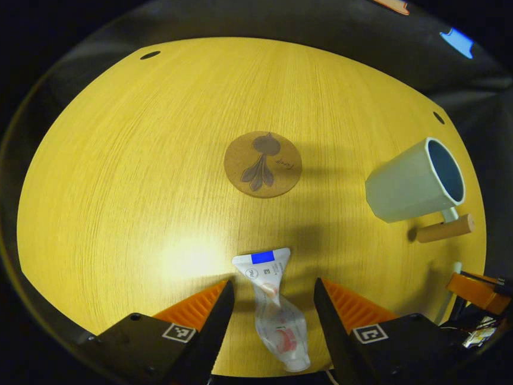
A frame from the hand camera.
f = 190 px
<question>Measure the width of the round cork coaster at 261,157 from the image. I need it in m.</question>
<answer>Approximately 0.074 m.</answer>
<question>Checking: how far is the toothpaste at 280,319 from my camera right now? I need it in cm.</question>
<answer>Maybe 11.7 cm.</answer>
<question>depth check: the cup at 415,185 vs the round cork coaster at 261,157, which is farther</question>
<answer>The round cork coaster.</answer>
